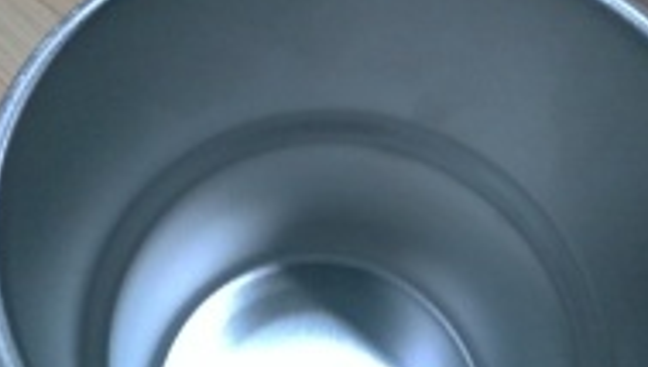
Input: Please determine whether the shiny steel cup seen at <375, 262> is closer to the camera than the surface at <584, 210>. Answer yes or no.
Output: no
Input: How far is the surface at <241, 32> from where the picture was taken?
Output: 9.2 cm, roughly.
Input: What's the z-distance of the surface at <468, 344> from the camera?
Output: That's 11.9 cm.
